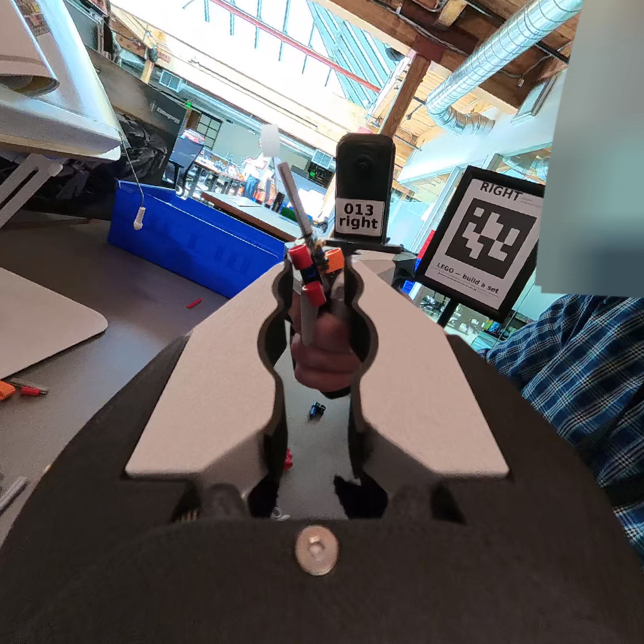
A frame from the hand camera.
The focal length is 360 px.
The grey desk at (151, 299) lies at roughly 46.6 centimeters from the camera.
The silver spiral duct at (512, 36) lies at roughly 249.3 centimeters from the camera.
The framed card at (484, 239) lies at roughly 85.0 centimeters from the camera.
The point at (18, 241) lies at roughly 44.0 centimeters from the camera.
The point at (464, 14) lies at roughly 353.0 centimeters from the camera.
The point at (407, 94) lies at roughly 383.8 centimeters from the camera.
